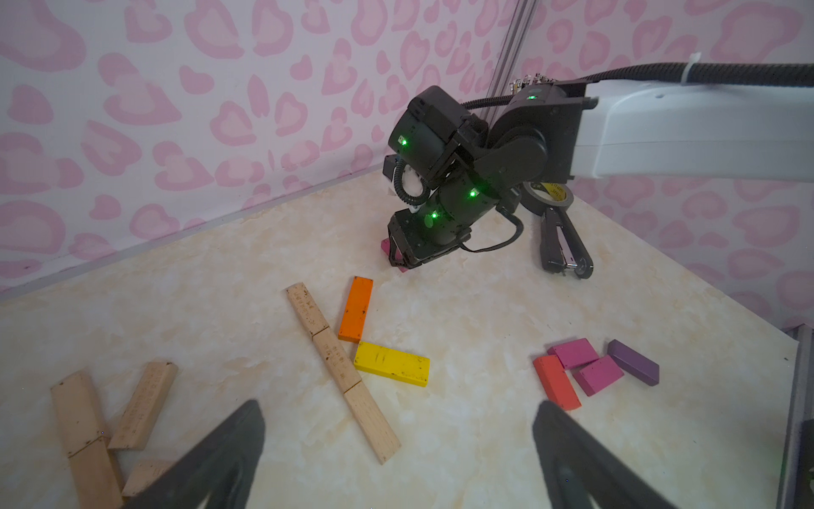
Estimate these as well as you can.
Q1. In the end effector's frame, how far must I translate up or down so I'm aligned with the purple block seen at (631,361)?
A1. Down by 0.211 metres.

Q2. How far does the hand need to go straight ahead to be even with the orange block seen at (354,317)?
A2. Approx. 0.236 metres.

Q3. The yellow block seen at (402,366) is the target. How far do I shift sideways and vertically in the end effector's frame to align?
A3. Right by 0.005 metres / down by 0.180 metres.

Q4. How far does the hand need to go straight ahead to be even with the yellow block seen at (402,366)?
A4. Approx. 0.185 metres.

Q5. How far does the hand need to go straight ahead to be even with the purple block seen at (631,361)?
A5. Approx. 0.221 metres.

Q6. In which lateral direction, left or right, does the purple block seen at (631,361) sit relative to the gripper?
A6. Right.

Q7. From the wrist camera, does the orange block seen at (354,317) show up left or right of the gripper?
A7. Left.

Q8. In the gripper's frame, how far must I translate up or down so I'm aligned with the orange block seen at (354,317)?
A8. Down by 0.151 metres.

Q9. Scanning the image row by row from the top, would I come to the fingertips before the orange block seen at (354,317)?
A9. No.

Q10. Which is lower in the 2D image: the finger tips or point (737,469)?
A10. Point (737,469).

